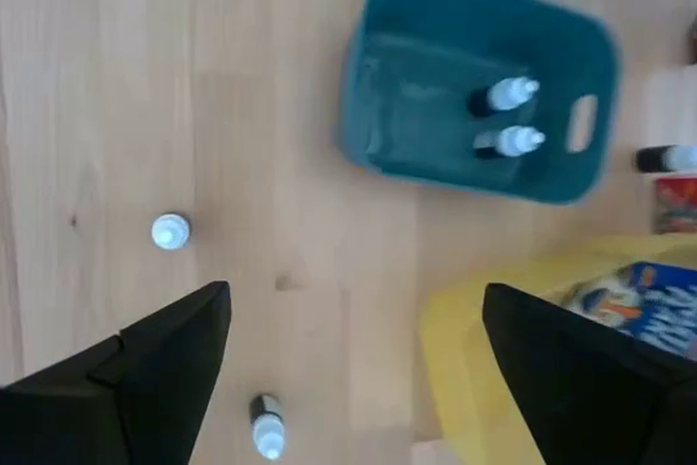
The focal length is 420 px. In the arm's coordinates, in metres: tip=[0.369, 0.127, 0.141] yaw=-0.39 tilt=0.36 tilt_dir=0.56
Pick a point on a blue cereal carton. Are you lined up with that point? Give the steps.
Blue cereal carton: pixel (666, 304)
Going straight down, the gripper lands at: (287, 242)
Error right in the picture ≈ 0.193 m
Error up in the picture ≈ -0.029 m
Picture right, in the arm's axes = (cos(yaw), sin(yaw)) = (cos(-0.39), sin(-0.39)) = (0.925, -0.380)
Picture up, in the arm's axes = (-sin(yaw), cos(yaw)) = (0.380, 0.925)
Move = error right × picture right + error up × picture up = 0.193 × (0.925, -0.380) + (-0.029) × (0.380, 0.925) = (0.168, -0.100) m
New position = tip + move = (0.369, 0.127) + (0.168, -0.100) = (0.537, 0.027) m
Length of the move = √(0.168² + (-0.100)²) = 0.196 m
Lined up (within 0.02 m)? 0.196 ≥ 0.02, so no
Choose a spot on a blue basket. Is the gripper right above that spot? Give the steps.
Blue basket: pixel (436, 49)
Going straight down, the gripper lands at: (287, 242)
Error right in the picture ≈ 0.094 m
Error up in the picture ≈ 0.122 m
Picture right, in the arm's axes = (cos(yaw), sin(yaw)) = (cos(-0.39), sin(-0.39)) = (0.925, -0.380)
Picture up, in the arm's axes = (-sin(yaw), cos(yaw)) = (0.380, 0.925)
Move = error right × picture right + error up × picture up = 0.094 × (0.925, -0.380) + 0.122 × (0.380, 0.925) = (0.133, 0.077) m
New position = tip + move = (0.369, 0.127) + (0.133, 0.077) = (0.502, 0.204) m
Length of the move = √(0.133² + 0.077²) = 0.154 m
Lined up (within 0.02 m)? 0.154 ≥ 0.02, so no
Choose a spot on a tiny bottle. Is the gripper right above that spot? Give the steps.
Tiny bottle: pixel (497, 98)
Going straight down, the gripper lands at: (287, 242)
Error right in the picture ≈ 0.120 m
Error up in the picture ≈ 0.086 m
Picture right, in the arm's axes = (cos(yaw), sin(yaw)) = (cos(-0.39), sin(-0.39)) = (0.925, -0.380)
Picture up, in the arm's axes = (-sin(yaw), cos(yaw)) = (0.380, 0.925)
Move = error right × picture right + error up × picture up = 0.120 × (0.925, -0.380) + 0.086 × (0.380, 0.925) = (0.144, 0.034) m
New position = tip + move = (0.369, 0.127) + (0.144, 0.034) = (0.513, 0.161) m
Length of the move = √(0.144² + 0.034²) = 0.148 m
Lined up (within 0.02 m)? 0.148 ≥ 0.02, so no
